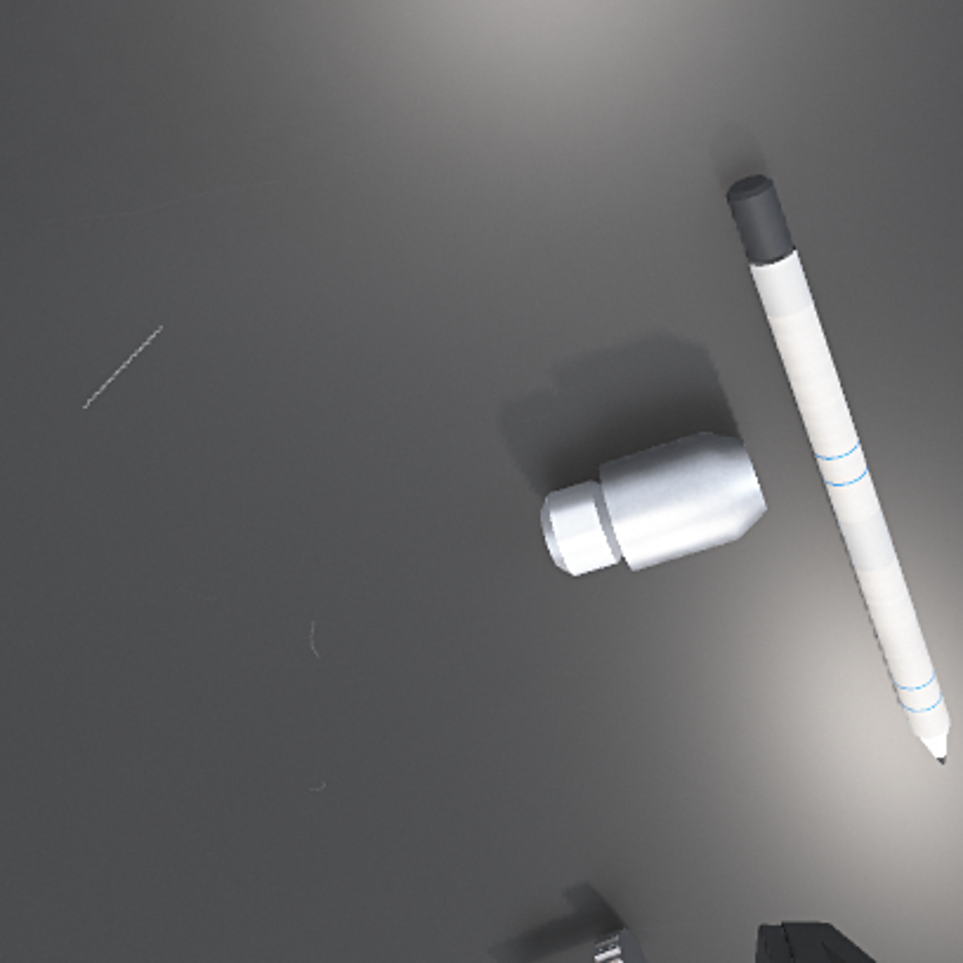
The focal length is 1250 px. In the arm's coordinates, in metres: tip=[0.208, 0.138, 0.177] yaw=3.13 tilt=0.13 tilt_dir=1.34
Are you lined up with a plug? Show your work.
Plug: pixel (654, 506)
Spot straight below the gripper: (430, 353)
Gap right in the image ~ 0.043 m
Gap up in the image ~ -0.021 m
Image right, in the arm's axes = (cos(yaw), sin(yaw)) = (cos(3.13), sin(3.13)) = (-1.000, 0.012)
Image up, in the arm's axes = (-sin(yaw), cos(yaw)) = (-0.012, -1.000)
Move = gap right * image right + gap up * image up = 0.043 * (-1.000, 0.012) + (-0.021) * (-0.012, -1.000) = (-0.043, 0.022) m
Goal = tip + move = (0.208, 0.138) + (-0.043, 0.022) = (0.165, 0.160) m
Distance to move = sqrt((-0.043)**2 + 0.022**2) = 0.048 m
Lined up (within 0.02 m)? 0.048 >= 0.02, so no
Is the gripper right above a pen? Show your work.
Pen: pixel (839, 451)
Spot straight below the gripper: (430, 353)
Gap right in the image ~ 0.079 m
Gap up in the image ~ -0.014 m
Image right, in the arm's axes = (cos(yaw), sin(yaw)) = (cos(3.13), sin(3.13)) = (-1.000, 0.012)
Image up, in the arm's axes = (-sin(yaw), cos(yaw)) = (-0.012, -1.000)
Move = gap right * image right + gap up * image up = 0.079 * (-1.000, 0.012) + (-0.014) * (-0.012, -1.000) = (-0.079, 0.015) m
Goal = tip + move = (0.208, 0.138) + (-0.079, 0.015) = (0.129, 0.153) m
Distance to move = sqrt((-0.079)**2 + 0.015**2) = 0.080 m
Lined up (within 0.02 m)? 0.080 >= 0.02, so no
